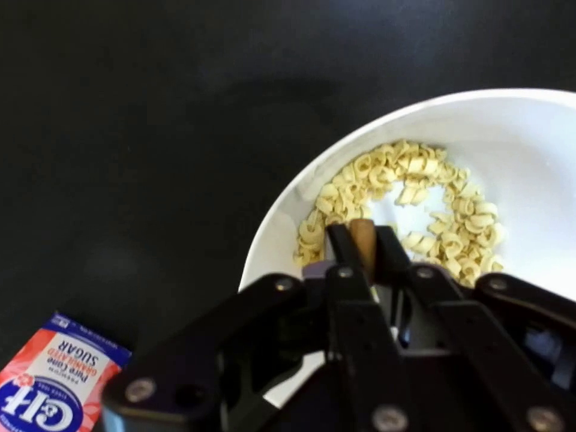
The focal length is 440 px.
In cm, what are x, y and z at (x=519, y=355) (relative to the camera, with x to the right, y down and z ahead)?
(4.6, 2.8, 8.8)

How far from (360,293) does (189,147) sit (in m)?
0.326

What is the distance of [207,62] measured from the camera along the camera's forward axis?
1.268ft

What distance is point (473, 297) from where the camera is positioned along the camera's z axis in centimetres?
12.3

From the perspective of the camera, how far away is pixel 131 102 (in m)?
0.399

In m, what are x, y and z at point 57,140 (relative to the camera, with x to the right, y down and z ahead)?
(-0.217, -0.072, 0.413)

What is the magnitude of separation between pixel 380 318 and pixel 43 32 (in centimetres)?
40.7

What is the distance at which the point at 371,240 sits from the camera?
0.522ft

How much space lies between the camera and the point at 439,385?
0.290 feet

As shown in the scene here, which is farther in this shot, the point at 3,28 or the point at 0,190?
the point at 0,190

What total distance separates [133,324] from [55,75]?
26.4 cm

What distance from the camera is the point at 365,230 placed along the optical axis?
161 mm

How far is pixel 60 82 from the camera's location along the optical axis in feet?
1.295

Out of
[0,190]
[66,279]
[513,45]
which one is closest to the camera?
[513,45]

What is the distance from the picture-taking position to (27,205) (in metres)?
0.436

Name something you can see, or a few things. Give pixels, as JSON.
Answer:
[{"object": "bowl", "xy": [548, 198]}]

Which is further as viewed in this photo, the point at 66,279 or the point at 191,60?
the point at 66,279

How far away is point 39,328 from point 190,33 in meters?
0.358
